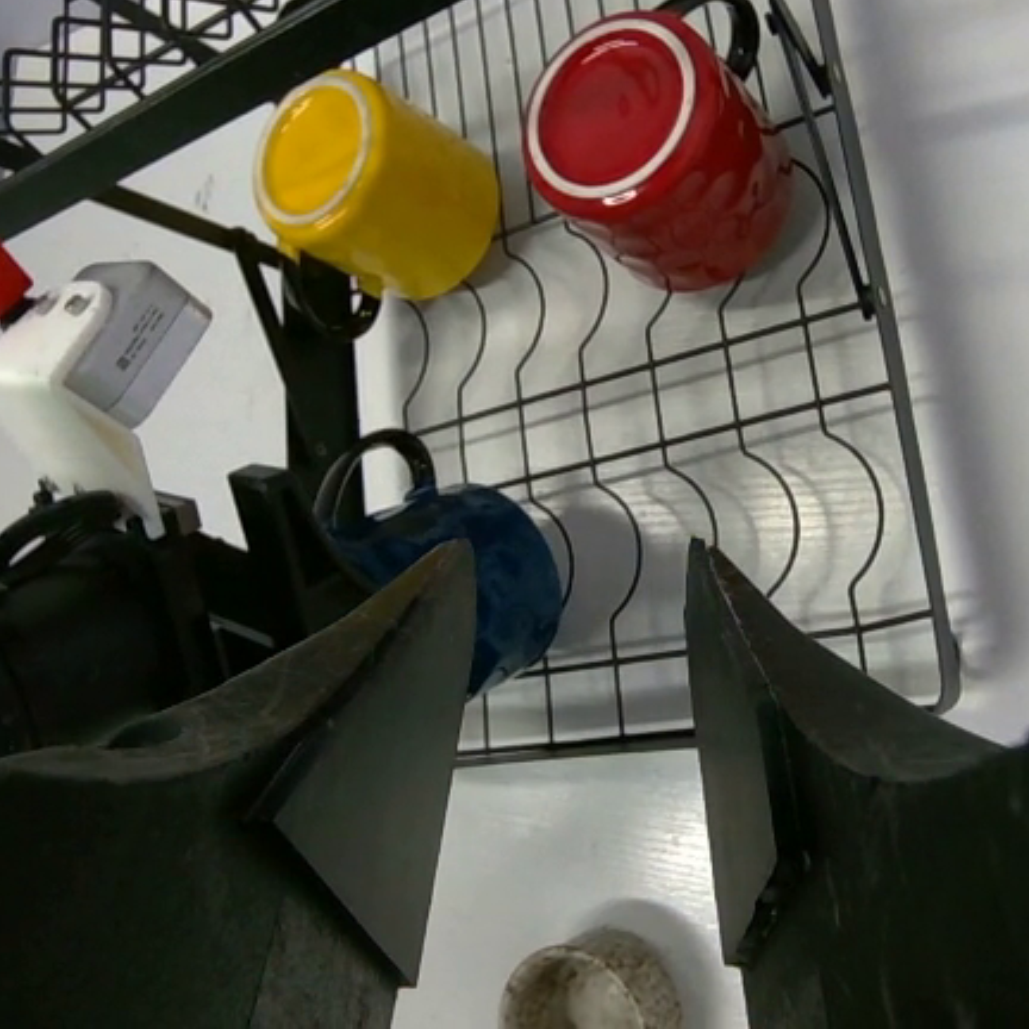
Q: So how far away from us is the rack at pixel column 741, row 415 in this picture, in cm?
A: About 41.6 centimeters.
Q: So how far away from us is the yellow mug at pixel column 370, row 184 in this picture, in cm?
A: About 40.5 centimeters.
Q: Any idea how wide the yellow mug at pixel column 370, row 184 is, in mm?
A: Best guess: 79 millimeters.
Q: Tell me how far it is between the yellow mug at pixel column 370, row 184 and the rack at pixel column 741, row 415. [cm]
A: Estimated: 19.1 centimeters.
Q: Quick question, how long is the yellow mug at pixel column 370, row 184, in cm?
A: Around 11.6 centimeters long.
